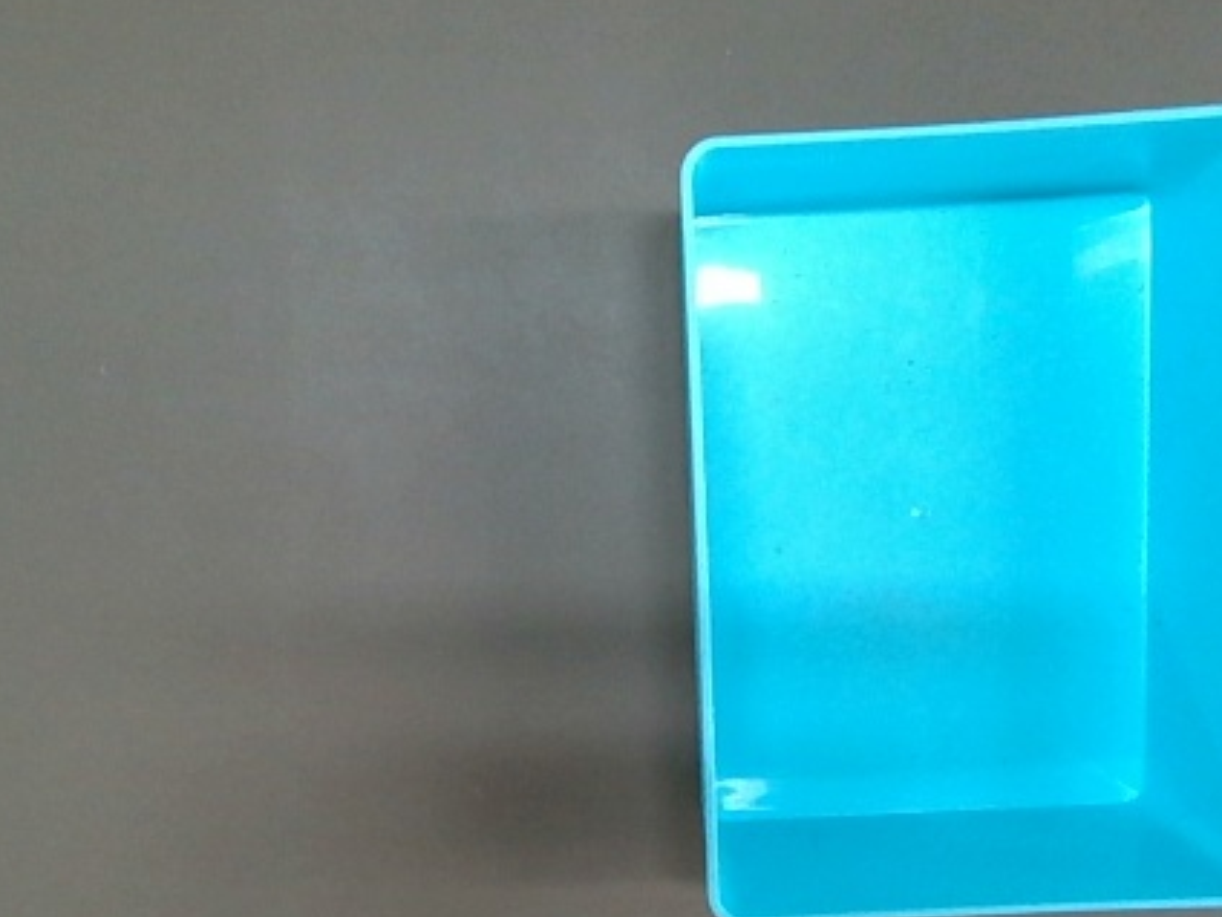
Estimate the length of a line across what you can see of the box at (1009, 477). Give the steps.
Actual size ≈ 31.7 cm
Endpoints: (995, 126), (1027, 913)
Size in pixels = sqrt((1027 - 995)^2 + (913 - 126)^2) = 788 px
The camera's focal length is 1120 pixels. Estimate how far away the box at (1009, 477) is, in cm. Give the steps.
Distance = focal length * actual size / size in pixels = 1120 * 31.7 / 788 = 45.1 cm
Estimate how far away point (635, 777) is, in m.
0.561
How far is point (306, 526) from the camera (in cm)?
55.3
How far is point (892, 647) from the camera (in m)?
0.548
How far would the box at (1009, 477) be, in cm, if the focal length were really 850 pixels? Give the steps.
Distance = focal length * actual size / size in pixels = 850 * 31.7 / 788 = 34.2 cm
